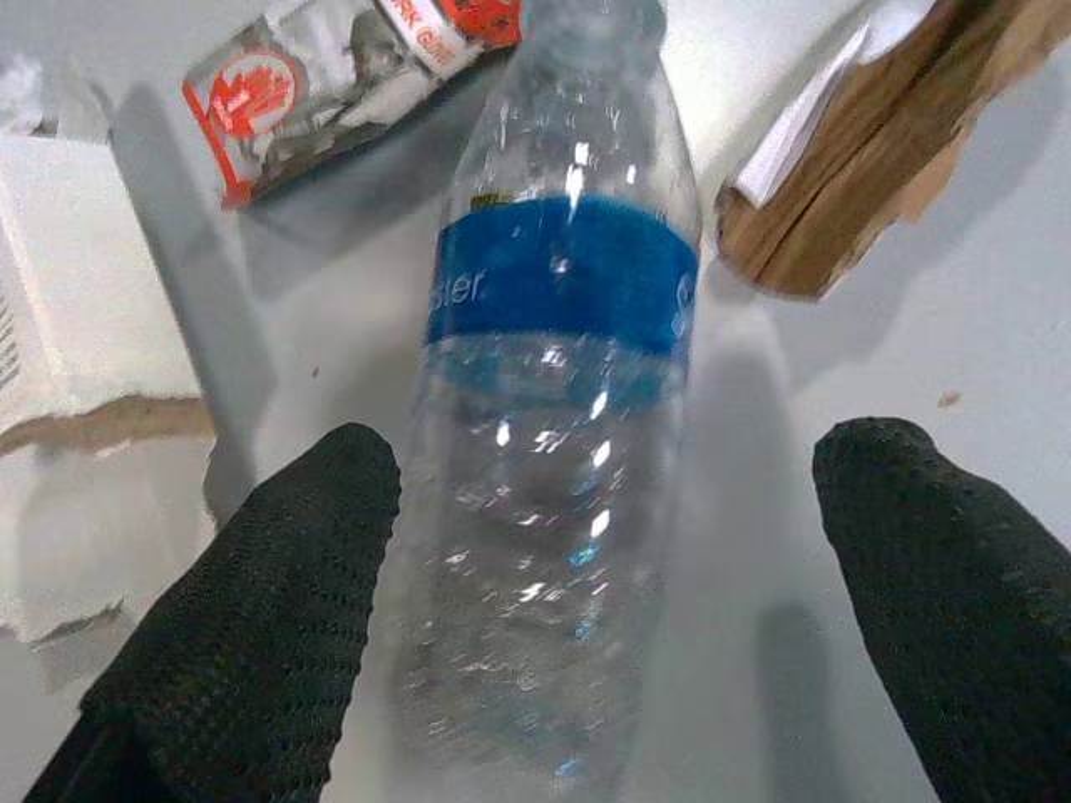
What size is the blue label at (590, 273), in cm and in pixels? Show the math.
True size ≈ 5.0 cm
Edge pixels: (437, 266), (695, 279)
Size in the image = √((695 − 437)² + (279 − 266)²) = 258 px
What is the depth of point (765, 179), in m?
0.145
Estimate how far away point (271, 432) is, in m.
0.170
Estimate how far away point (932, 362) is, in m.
0.138
